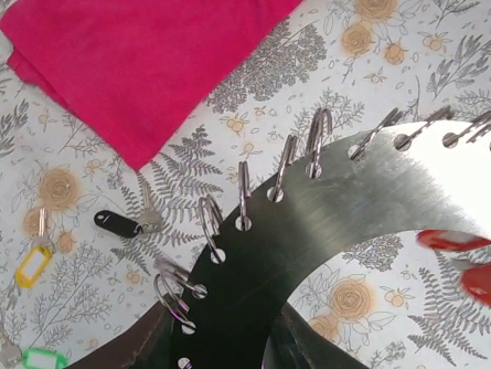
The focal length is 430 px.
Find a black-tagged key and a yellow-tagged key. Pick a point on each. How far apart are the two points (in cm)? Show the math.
Black-tagged key: pixel (115, 223), depth: about 42.5 cm
Yellow-tagged key: pixel (36, 259), depth: about 44.0 cm
Difference across the image: about 9.2 cm
Depth difference = 44.0 - 42.5 = 1.5 cm
Straight-line distance = sqrt(difference across the image^2 + depth difference^2) = sqrt(9.2^2 + 1.5^2) = 9.3 cm
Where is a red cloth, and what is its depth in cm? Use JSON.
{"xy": [128, 52], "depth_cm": 41.9}
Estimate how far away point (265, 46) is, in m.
0.423
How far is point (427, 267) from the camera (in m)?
0.398
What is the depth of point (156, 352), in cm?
9.4
